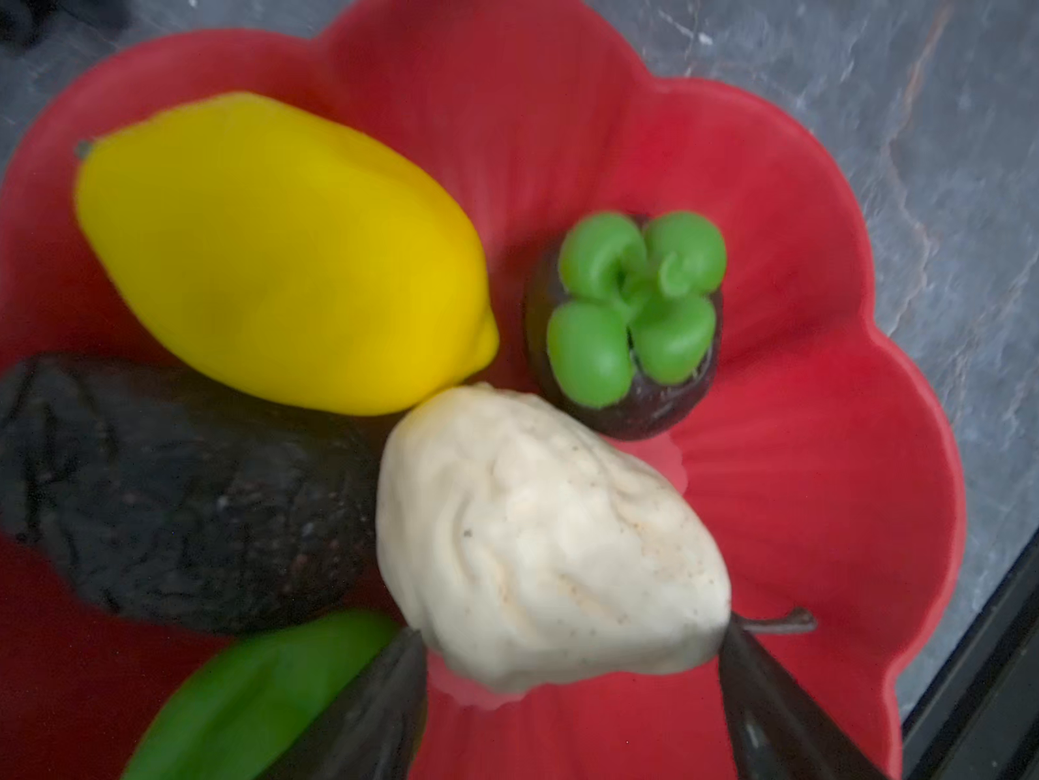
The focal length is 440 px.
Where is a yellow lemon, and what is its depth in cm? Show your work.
Location: (276, 249)
Edges: (238, 390), (338, 124)
Size in pixels = √((338 - 238)² + (390 - 124)²) = 284 px
True size ≈ 6.0 cm
Depth = focal length · true size / size in pixels = 440 · 6.0 / 284 = 9.3 cm
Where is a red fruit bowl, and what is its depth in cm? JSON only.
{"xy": [834, 474], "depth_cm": 13.5}
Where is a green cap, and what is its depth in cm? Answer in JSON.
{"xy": [635, 298], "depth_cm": 10.2}
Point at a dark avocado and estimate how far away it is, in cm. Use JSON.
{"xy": [169, 487], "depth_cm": 8.8}
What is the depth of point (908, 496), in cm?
12.4
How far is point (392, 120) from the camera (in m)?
0.12
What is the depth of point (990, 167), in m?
0.19
